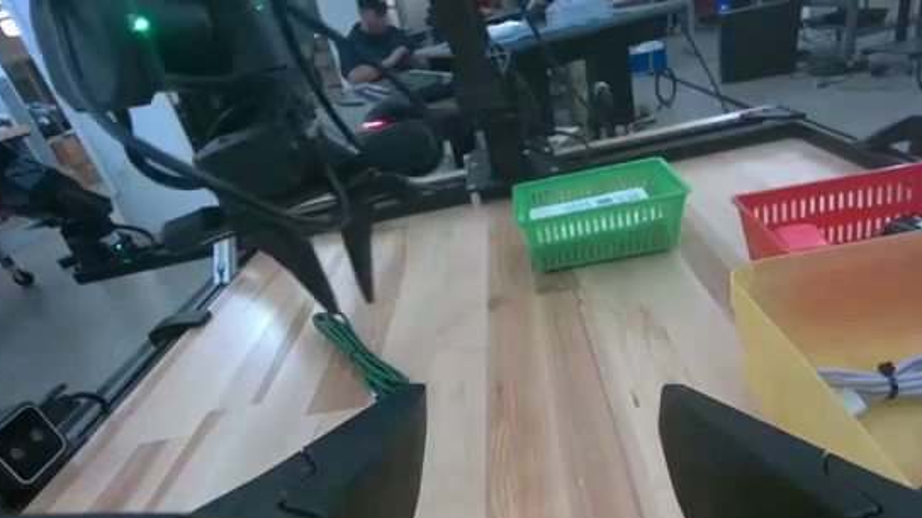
estimated width of the green bin at (598,214) (inches):
5.5
the green bin at (598,214) or the translucent yellow bin at (861,304) in front:
translucent yellow bin
